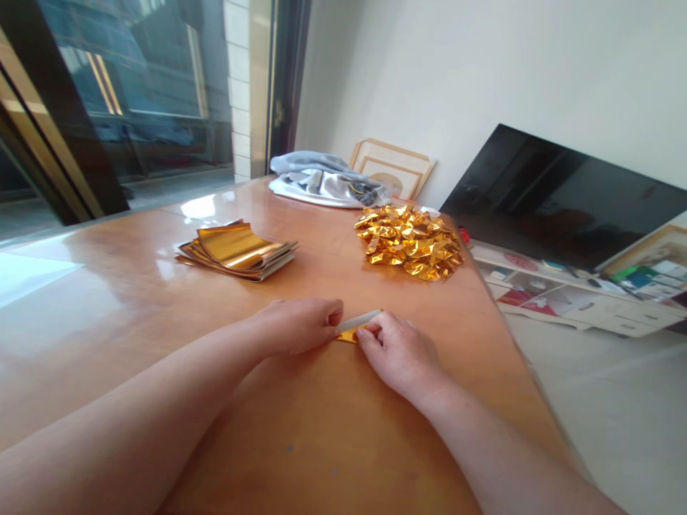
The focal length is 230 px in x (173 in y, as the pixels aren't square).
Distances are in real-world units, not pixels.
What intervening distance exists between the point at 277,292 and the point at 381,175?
1.376 meters

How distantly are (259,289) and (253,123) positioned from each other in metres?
1.258

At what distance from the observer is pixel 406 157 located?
1.377 metres

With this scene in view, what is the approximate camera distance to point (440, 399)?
0.679 ft

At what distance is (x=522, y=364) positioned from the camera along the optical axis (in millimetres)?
331

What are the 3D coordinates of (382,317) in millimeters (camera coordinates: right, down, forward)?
(54, 109, 303)

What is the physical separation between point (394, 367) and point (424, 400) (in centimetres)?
4.9

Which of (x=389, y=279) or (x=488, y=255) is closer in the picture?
(x=389, y=279)

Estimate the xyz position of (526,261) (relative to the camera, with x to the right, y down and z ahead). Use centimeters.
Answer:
(126.5, 3.1, 140.1)

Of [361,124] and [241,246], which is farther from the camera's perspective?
[361,124]

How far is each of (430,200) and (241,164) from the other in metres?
1.124

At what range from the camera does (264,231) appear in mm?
1575

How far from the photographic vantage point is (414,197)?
4.803ft

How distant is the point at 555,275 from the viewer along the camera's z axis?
1313 millimetres

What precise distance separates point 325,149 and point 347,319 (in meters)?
1.516

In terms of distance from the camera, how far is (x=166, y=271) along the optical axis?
401mm

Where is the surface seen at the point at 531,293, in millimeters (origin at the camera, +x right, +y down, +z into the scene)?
(1578, 401, 1675)

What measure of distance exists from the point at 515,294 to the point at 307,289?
1.982 metres

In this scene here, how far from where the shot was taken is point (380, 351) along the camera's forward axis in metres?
0.270

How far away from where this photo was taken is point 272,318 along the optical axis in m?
0.230

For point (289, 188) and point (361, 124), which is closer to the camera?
point (289, 188)

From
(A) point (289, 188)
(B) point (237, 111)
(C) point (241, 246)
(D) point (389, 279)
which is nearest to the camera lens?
(C) point (241, 246)

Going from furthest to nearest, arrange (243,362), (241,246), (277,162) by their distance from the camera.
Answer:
(277,162) → (241,246) → (243,362)
